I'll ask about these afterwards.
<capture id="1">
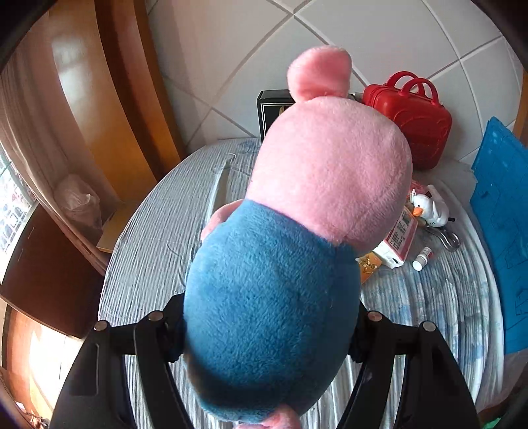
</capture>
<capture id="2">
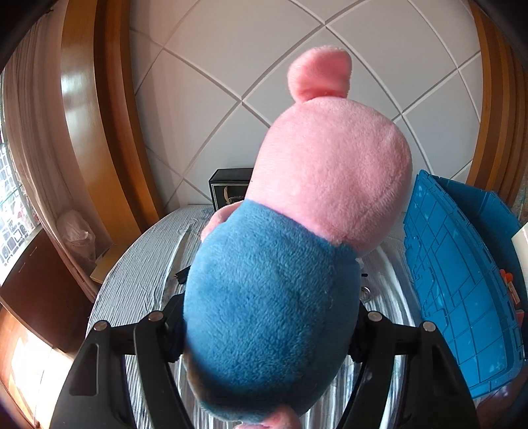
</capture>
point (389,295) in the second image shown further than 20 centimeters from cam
yes

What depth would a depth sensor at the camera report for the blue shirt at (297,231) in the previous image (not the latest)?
The blue shirt at (297,231) in the previous image (not the latest) sits about 7 centimeters away.

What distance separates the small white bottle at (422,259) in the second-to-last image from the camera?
31 centimeters from the camera.

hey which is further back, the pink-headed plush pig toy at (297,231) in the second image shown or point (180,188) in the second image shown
Point (180,188) in the second image shown lies farther out.

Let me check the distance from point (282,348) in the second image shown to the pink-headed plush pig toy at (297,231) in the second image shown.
It's about 4 centimeters.

